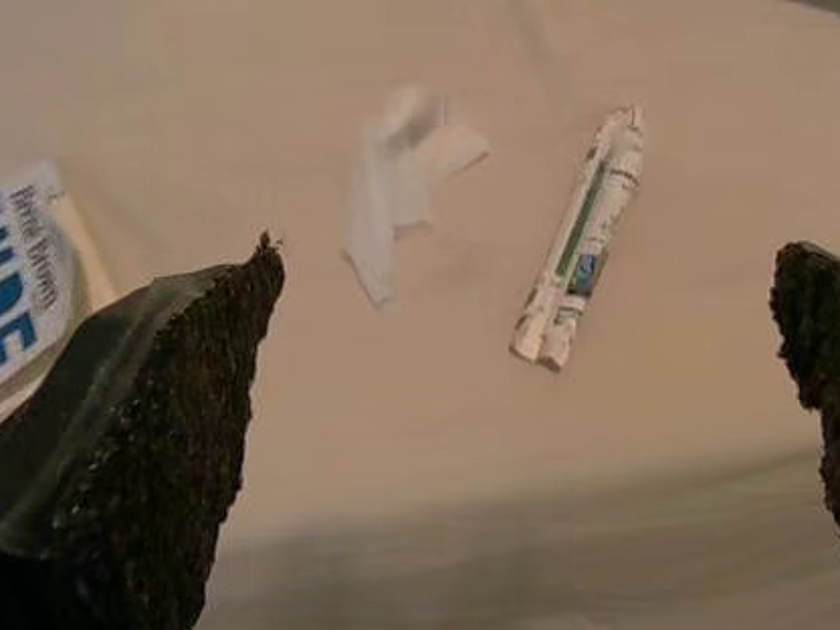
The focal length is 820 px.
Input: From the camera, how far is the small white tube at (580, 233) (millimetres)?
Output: 396 millimetres from the camera.
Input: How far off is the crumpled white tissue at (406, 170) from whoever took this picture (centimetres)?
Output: About 43.2 centimetres from the camera.
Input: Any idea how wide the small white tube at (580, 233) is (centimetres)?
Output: My estimate is 2.5 centimetres.
